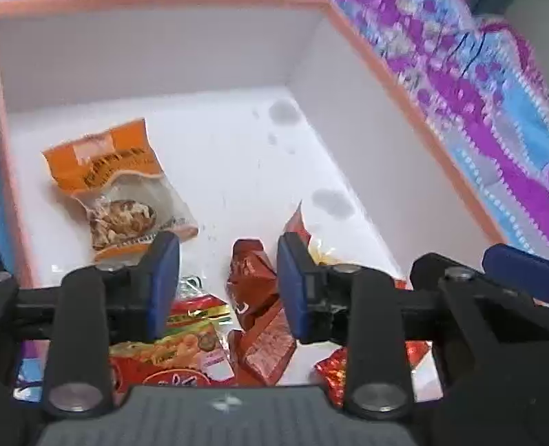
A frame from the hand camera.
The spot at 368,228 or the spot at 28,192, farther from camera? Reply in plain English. The farther one is the spot at 368,228.
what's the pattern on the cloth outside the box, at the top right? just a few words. purple, blue and white mottled pattern
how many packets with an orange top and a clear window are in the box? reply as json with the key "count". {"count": 1}
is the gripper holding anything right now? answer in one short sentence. it doesn't look like it's holding anything; the jaws are open above the packets.
